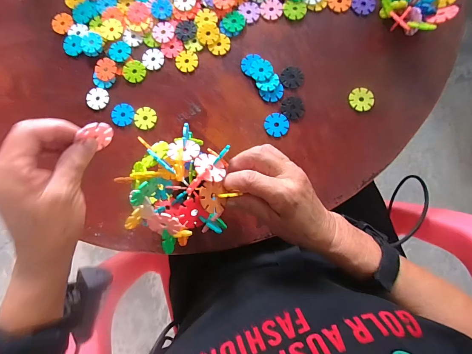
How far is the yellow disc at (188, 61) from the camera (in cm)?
39.0
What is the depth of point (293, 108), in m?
0.362
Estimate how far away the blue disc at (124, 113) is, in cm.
38.6
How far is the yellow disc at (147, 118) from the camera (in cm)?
38.4
